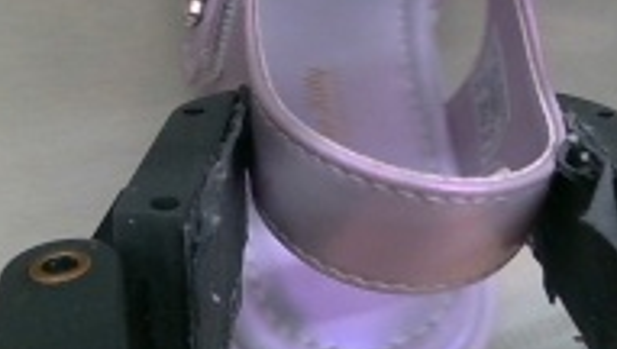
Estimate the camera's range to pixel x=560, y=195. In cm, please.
9.1cm.
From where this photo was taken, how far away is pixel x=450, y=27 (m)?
0.179m.
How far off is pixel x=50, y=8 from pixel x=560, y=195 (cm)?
13.1cm.
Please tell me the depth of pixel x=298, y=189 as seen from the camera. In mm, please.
90mm.
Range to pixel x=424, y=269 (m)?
0.090m.
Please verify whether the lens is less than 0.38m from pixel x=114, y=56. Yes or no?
Yes.
